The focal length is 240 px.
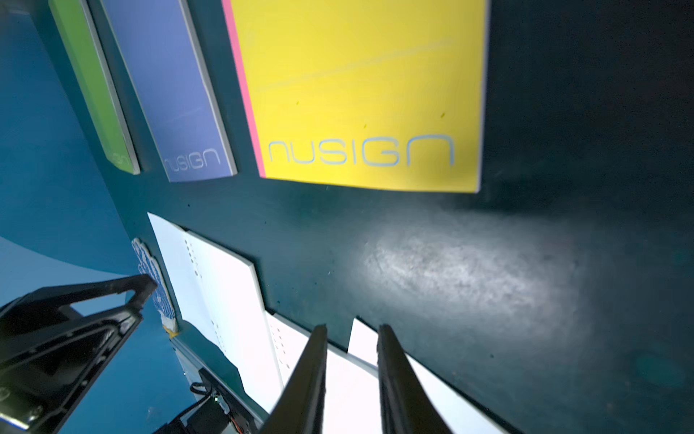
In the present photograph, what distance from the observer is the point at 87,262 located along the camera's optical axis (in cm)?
54.8

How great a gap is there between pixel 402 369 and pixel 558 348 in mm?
84

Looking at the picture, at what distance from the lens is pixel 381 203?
136 mm

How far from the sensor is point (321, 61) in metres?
0.12

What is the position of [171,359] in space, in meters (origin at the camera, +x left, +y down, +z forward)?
(0.514, 0.417, 0.720)

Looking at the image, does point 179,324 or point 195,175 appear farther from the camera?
point 179,324

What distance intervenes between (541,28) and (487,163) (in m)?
0.04

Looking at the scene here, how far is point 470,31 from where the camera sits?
0.09m

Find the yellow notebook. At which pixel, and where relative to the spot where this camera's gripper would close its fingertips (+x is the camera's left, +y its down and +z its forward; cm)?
[367,93], offset (-1.0, -10.1, 1.9)

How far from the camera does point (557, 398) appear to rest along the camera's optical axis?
0.11 m

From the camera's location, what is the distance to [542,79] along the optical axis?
83 mm

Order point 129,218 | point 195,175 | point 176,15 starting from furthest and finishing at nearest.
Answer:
1. point 129,218
2. point 195,175
3. point 176,15

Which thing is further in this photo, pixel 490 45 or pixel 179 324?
pixel 179 324

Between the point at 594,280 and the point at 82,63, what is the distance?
1.862ft

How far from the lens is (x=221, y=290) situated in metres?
0.31

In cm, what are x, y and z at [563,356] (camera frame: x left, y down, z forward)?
(-9.6, 6.0, 10.7)

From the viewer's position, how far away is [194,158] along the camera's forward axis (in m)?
0.24

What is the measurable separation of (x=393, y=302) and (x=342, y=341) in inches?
2.91
